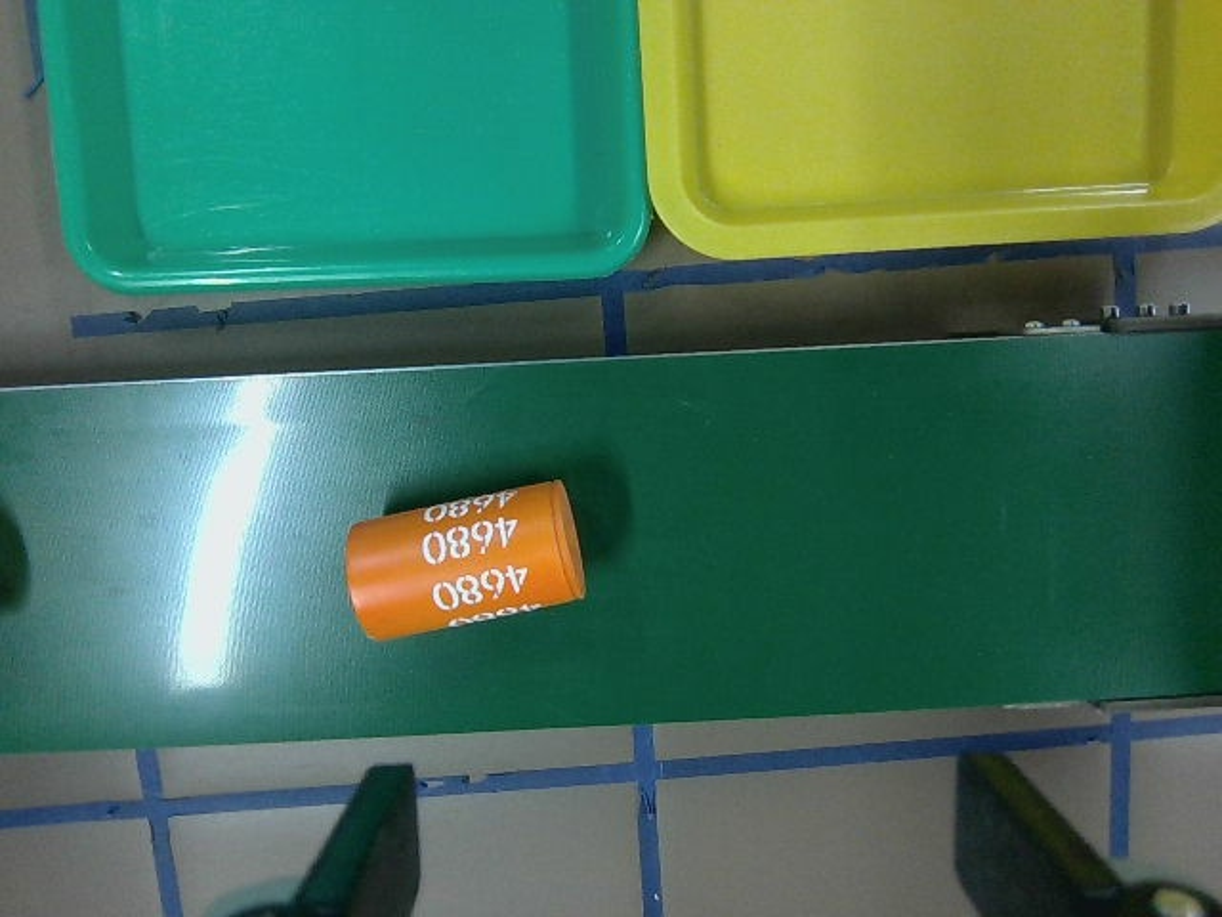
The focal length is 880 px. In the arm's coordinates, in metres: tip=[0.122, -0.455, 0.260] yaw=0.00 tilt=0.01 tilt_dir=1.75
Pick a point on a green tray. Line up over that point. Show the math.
Green tray: pixel (363, 142)
Going straight down, the gripper lands at: (648, 566)
Gap right in the image ≈ -0.122 m
Gap up in the image ≈ 0.184 m
Image right, in the arm's axes = (cos(yaw), sin(yaw)) = (cos(0.00), sin(0.00)) = (1.000, 0.000)
Image up, in the arm's axes = (-sin(yaw), cos(yaw)) = (0.000, 1.000)
Move = gap right * image right + gap up * image up = -0.122 * (1.000, 0.000) + 0.184 * (0.000, 1.000) = (-0.122, 0.184) m
Target = tip + move = (0.122, -0.455) + (-0.122, 0.184) = (0.000, -0.271) m
Length of the move = sqrt((-0.122)^2 + 0.184^2) = 0.221 m
Lined up before moving (within 0.02 m)? 0.221 >= 0.02, so no
